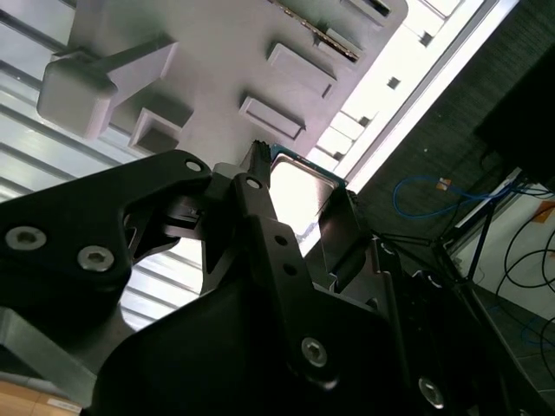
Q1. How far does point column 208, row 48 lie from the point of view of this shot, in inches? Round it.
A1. 11 inches

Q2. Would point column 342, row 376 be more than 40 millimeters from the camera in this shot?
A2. Yes

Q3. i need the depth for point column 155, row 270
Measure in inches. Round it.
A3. 16 inches

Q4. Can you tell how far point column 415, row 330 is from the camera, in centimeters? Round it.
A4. 8 centimeters

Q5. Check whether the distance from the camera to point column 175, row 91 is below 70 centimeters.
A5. Yes

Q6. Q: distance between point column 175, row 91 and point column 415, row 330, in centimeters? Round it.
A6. 27 centimeters

